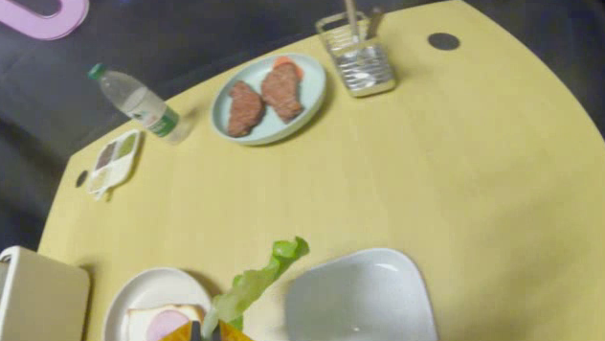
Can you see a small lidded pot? No.
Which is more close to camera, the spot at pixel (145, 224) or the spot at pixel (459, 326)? The spot at pixel (459, 326).
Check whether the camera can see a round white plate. Yes.
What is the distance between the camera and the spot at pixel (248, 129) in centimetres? Approx. 49.9 cm.
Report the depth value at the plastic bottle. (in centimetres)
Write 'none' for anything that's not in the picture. Approx. 48.2 cm.
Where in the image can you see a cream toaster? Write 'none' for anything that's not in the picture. (36, 310)
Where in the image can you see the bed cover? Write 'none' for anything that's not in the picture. none
